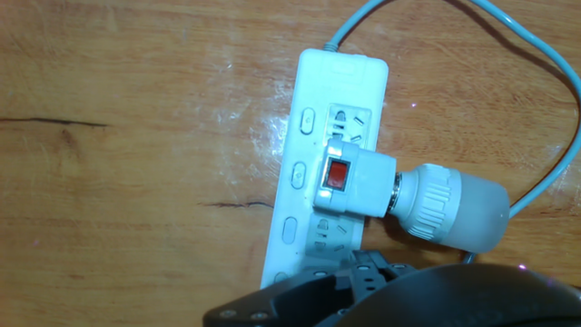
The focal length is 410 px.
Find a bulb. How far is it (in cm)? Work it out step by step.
Pixel: (448, 204)
Edges: (392, 192), (507, 222)
Apparent span = √((507 - 392)² + (222 - 192)²) = 119 px
Actual span ≈ 7.2 cm
Depth = focal length · actual span / apparent span = 410 · 7.2 / 119 = 24.8 cm
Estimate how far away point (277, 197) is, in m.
0.312
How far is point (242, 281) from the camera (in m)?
0.340
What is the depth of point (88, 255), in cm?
34.4
